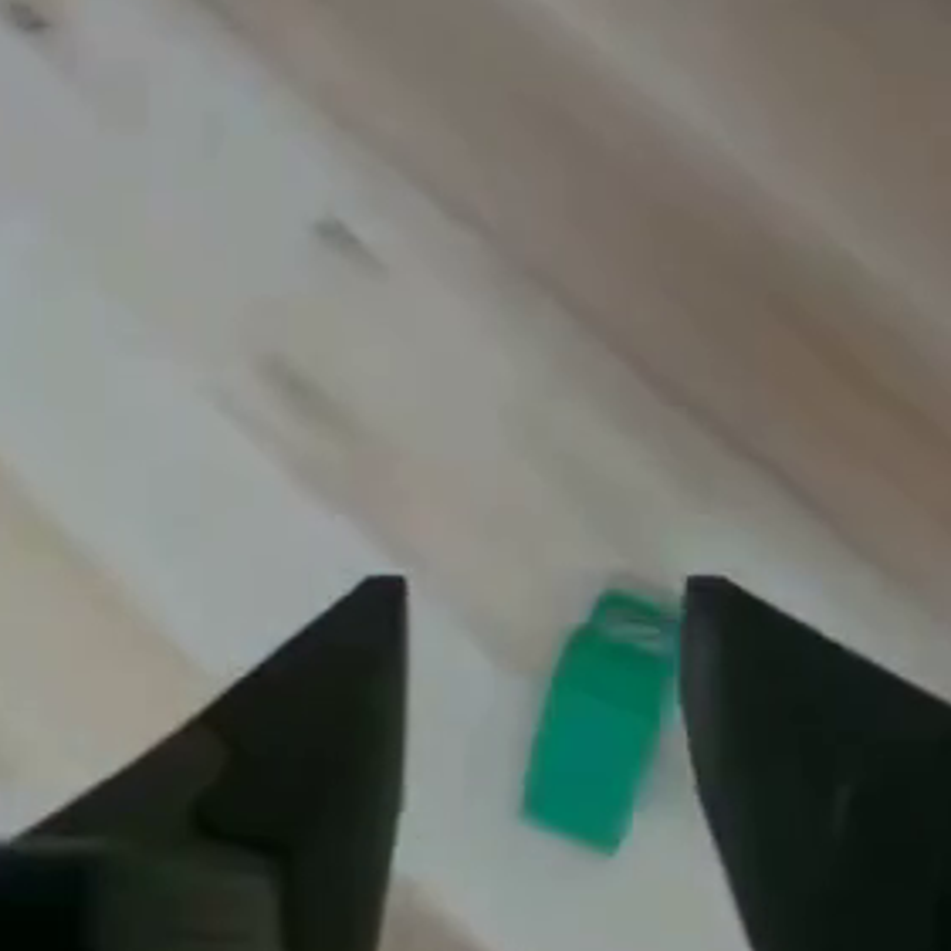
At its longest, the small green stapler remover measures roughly 4.1 centimeters.
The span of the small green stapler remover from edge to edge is 1.8 centimeters.
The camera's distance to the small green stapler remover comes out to 16.5 centimeters.
